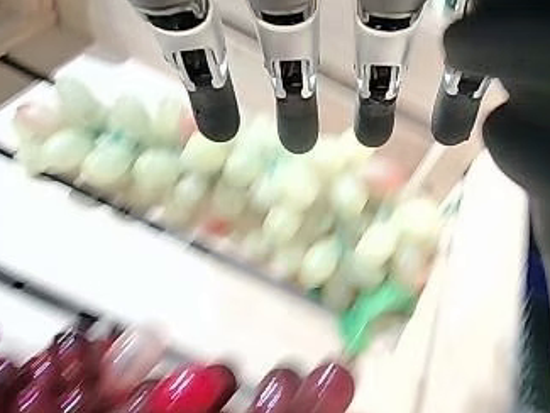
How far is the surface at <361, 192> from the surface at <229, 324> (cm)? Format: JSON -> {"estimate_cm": 11.3}
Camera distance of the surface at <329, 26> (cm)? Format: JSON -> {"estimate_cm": 40.5}
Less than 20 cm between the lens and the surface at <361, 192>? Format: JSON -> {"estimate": false}
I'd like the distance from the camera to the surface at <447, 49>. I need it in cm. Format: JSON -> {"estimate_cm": 6.6}
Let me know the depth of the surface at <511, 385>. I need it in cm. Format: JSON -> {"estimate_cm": 16.5}
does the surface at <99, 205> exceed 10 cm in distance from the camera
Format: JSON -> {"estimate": true}
